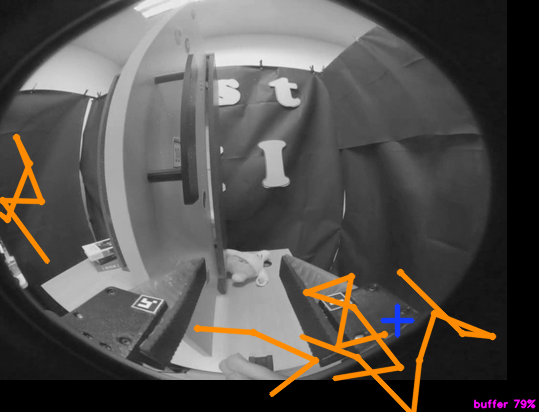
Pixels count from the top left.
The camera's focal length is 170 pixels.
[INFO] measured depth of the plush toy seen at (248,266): 60.5 cm.
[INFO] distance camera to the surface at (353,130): 79.4 cm.
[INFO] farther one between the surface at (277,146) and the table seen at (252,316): The surface at (277,146).
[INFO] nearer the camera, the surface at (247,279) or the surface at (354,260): The surface at (247,279).
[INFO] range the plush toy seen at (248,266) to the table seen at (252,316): 24.6 cm.
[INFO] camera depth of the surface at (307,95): 93.8 cm.
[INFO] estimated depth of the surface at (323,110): 95.7 cm.
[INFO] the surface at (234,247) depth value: 104.8 cm.
